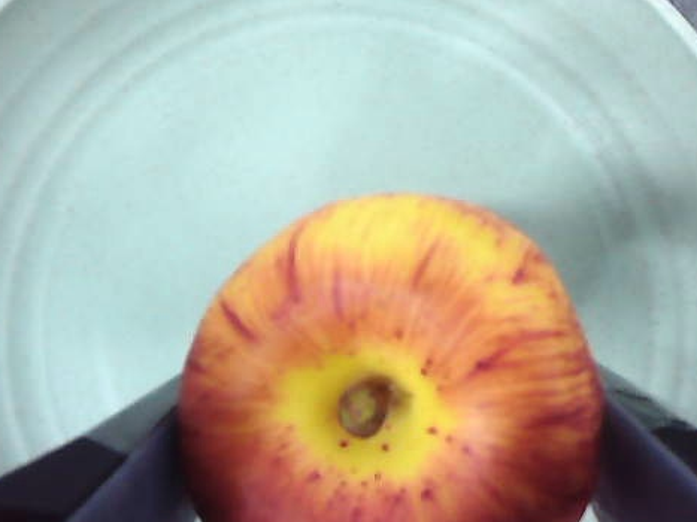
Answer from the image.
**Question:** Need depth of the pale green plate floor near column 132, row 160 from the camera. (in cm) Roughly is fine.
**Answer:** 17 cm

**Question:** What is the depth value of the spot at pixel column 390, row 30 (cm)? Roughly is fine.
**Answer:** 17 cm

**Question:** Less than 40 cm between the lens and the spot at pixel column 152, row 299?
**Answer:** yes

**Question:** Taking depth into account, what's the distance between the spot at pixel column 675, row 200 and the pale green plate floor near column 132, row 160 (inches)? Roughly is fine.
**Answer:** 5 in

